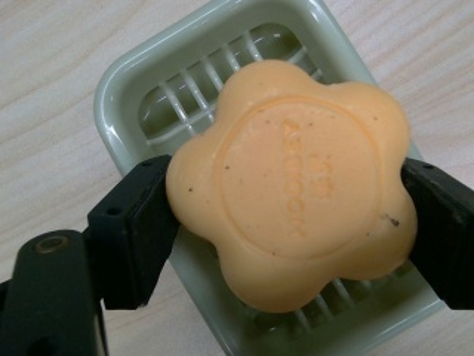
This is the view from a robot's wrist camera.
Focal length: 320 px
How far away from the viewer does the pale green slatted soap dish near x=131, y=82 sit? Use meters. Its depth is about 0.108 m.
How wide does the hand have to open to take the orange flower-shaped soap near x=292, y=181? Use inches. It measures about 2.4 in.
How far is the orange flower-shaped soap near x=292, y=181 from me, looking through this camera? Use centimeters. It's about 7.4 cm away.
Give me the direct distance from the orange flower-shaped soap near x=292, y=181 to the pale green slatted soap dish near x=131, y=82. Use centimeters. Just about 7.0 cm.
